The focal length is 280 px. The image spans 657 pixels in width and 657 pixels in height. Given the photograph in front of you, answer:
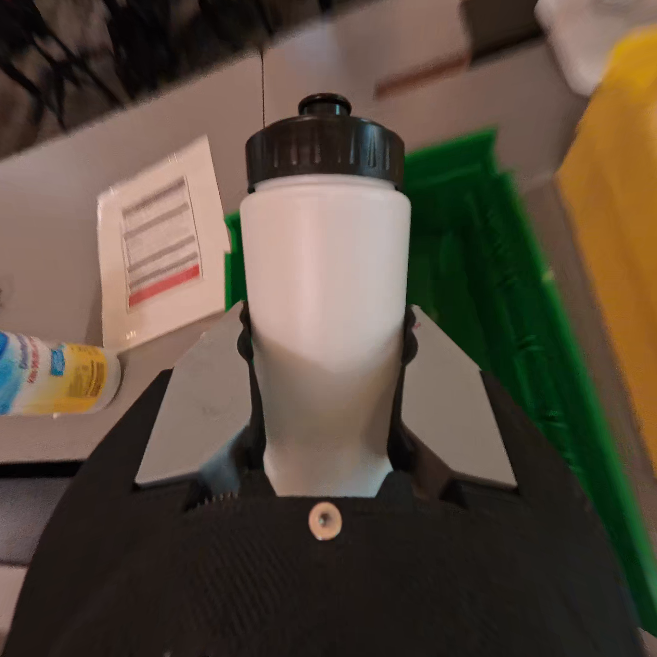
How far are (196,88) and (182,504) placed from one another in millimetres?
619

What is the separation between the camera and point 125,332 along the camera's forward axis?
37.6 centimetres

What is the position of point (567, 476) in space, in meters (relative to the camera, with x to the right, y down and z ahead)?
(0.053, 0.033, 0.061)

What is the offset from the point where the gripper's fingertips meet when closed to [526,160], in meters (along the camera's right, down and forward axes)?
(0.201, -0.156, 0.127)

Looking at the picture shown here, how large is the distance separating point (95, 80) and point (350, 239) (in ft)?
7.660

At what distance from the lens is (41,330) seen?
1.395ft

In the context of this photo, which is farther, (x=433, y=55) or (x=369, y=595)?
(x=433, y=55)

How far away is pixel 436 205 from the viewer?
243 millimetres

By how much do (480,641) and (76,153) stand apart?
30.48 inches

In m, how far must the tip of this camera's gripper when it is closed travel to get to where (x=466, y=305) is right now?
0.172

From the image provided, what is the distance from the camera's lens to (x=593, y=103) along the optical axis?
199mm

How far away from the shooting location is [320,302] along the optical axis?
0.098m

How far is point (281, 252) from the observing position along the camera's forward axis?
9.6cm

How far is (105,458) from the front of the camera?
6.4cm

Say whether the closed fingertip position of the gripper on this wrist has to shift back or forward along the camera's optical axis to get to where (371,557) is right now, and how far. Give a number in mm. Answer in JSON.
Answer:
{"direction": "back", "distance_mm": 107}

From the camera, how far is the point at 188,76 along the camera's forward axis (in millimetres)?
1705

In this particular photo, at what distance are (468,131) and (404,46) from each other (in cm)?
16.5

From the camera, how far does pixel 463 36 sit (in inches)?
13.13

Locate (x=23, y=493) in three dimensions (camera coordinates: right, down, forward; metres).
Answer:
(-0.396, 0.214, 0.357)

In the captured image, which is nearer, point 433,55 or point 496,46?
point 496,46

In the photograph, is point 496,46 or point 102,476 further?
point 496,46

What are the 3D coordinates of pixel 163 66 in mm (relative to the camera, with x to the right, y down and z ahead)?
(-1064, -1685, 1773)

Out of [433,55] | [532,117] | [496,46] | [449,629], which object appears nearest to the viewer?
[449,629]

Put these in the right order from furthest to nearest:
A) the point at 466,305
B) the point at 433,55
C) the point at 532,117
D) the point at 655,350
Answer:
1. the point at 433,55
2. the point at 532,117
3. the point at 466,305
4. the point at 655,350

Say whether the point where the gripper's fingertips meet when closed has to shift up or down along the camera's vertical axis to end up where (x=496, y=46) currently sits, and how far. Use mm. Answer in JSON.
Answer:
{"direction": "up", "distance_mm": 311}

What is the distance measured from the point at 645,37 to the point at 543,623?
30.7 cm

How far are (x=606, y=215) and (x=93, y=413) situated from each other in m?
0.572
